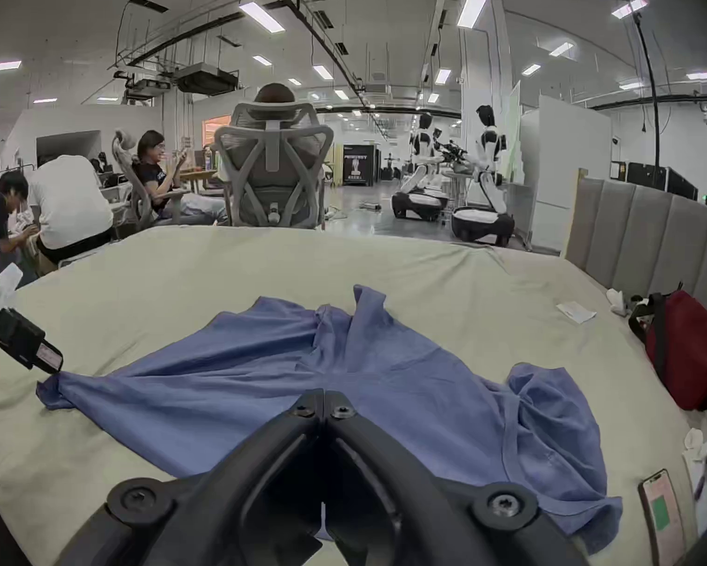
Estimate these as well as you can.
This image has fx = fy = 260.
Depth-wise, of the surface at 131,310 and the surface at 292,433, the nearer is the surface at 292,433.
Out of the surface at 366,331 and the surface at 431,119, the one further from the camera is the surface at 431,119.
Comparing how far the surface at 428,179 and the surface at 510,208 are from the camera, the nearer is the surface at 510,208.
